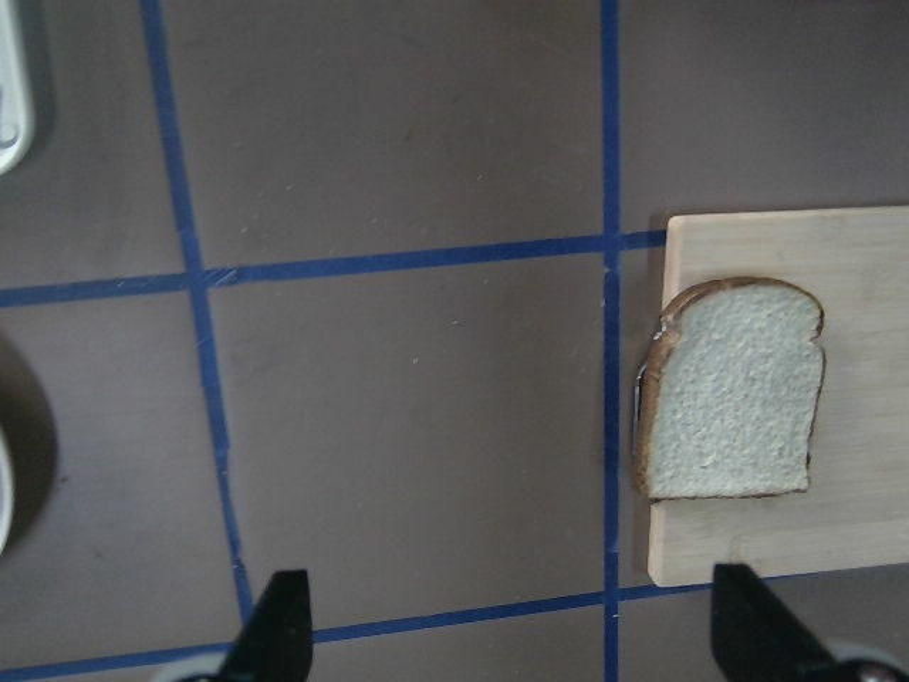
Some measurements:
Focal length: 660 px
finger-to-cutting board located at 844,255 gap	0.33 meters.
range to the bread located at 733,375	0.38 meters.
in-plane offset from the tool axis to the bread located at 733,375	Right by 0.15 meters / up by 0.01 meters.
